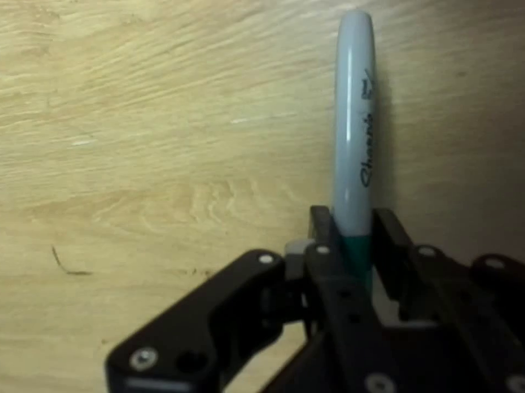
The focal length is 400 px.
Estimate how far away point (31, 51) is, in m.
0.27
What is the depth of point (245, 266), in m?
0.12
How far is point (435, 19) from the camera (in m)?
0.21
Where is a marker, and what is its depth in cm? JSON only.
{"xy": [356, 83], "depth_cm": 15.5}
